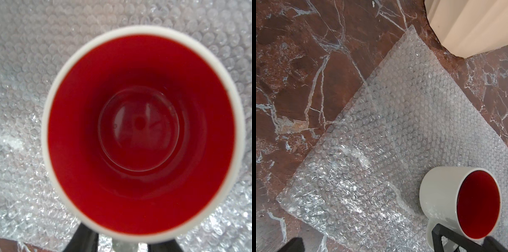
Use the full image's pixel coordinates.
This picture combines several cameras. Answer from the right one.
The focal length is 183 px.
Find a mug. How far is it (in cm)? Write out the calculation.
Pixel: (439, 195)
Opposite edges: (422, 210), (501, 198)
Size in the image = sqrt((501 - 422)^2 + (210 - 198)^2) = 80 px
Real size ≈ 10.8 cm
Distance from the camera = focal length * real size / size in the image = 183 * 10.8 / 80 = 24.7 cm
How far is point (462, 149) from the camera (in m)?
0.34
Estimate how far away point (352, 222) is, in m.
0.24
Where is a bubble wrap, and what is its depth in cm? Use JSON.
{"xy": [400, 116], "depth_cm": 28.3}
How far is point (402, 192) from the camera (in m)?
0.28
